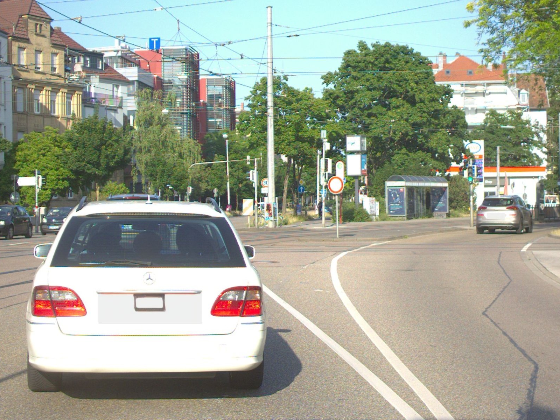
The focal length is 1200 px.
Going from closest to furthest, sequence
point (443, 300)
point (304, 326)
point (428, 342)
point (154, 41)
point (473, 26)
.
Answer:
point (428, 342), point (304, 326), point (443, 300), point (154, 41), point (473, 26)

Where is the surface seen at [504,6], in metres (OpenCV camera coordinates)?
(8.78, -7.94, 46.83)

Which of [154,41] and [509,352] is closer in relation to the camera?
[509,352]

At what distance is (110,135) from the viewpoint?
7873cm

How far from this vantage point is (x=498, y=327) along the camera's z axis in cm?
1423

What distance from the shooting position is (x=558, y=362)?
11.3 meters

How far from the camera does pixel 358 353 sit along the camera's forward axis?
11.8 m

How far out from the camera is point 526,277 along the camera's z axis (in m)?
22.4

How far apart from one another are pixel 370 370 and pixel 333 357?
895mm

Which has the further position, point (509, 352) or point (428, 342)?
point (428, 342)

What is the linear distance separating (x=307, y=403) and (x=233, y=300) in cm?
142

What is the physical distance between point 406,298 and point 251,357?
1015cm

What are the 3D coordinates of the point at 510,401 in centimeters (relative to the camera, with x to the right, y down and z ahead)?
(175, 144, 908)

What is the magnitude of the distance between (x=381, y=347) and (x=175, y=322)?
4.60m

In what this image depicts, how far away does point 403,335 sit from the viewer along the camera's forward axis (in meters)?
13.4

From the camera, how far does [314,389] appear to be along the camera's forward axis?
31.5 ft

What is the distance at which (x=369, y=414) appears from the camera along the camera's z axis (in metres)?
8.63

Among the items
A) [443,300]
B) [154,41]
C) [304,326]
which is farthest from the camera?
[154,41]

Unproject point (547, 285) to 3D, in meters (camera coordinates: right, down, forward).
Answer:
(4.58, 1.28, 20.48)

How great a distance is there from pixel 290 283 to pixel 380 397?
11.7m

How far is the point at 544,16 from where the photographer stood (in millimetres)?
46479

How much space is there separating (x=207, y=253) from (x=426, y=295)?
1091cm

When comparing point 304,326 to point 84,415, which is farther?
point 304,326
